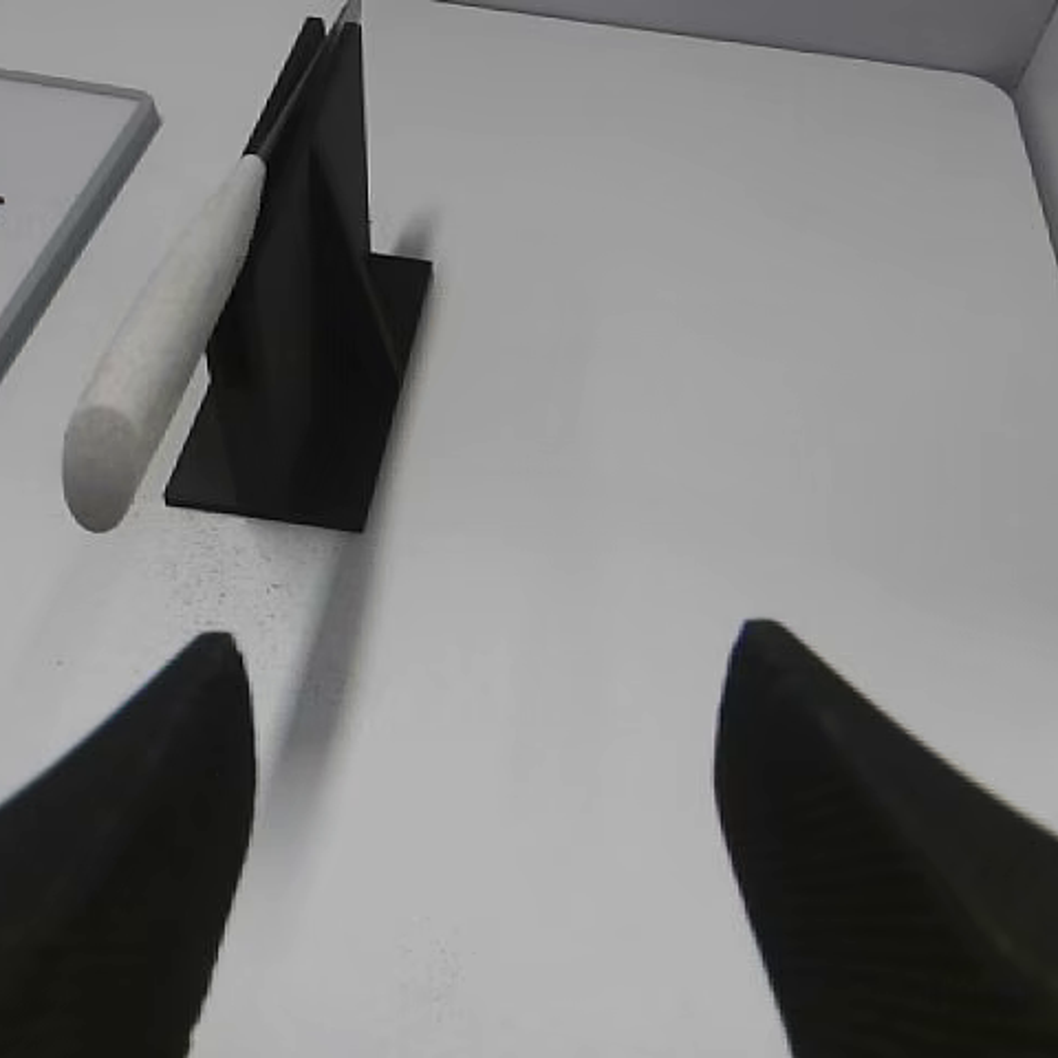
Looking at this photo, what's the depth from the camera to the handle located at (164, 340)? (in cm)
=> Approx. 27.3 centimetres.
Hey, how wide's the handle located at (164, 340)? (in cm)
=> Approx. 2.0 centimetres.
